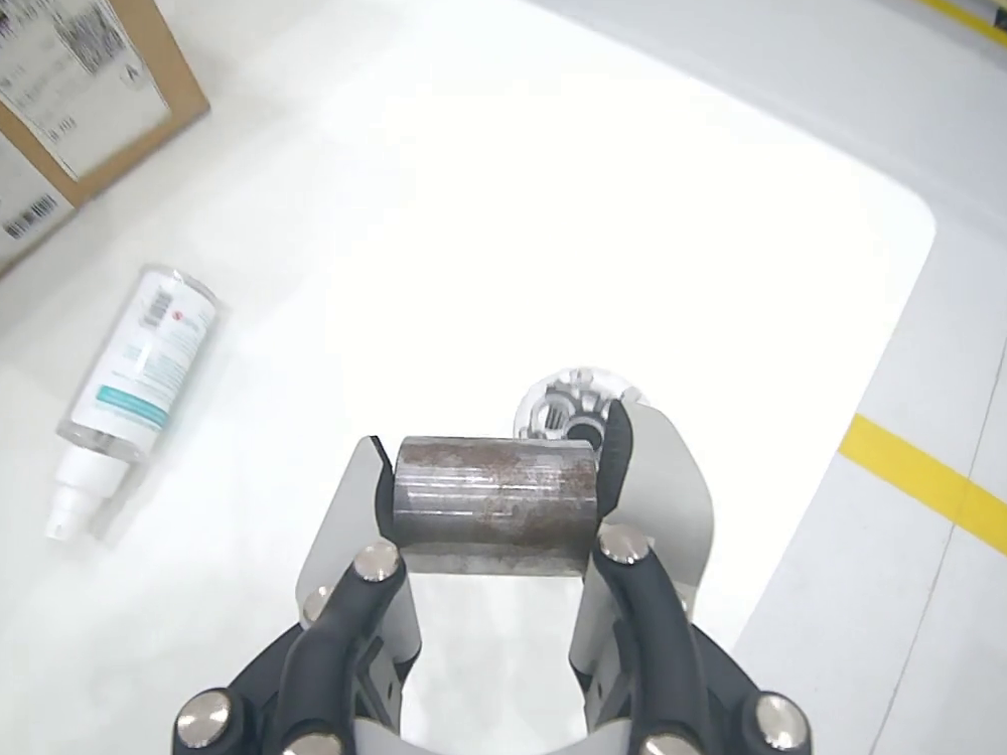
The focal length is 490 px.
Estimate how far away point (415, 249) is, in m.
0.279
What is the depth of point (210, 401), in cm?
25.1
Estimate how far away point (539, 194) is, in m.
0.291
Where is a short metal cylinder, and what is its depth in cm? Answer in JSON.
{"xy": [494, 507], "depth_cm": 11.1}
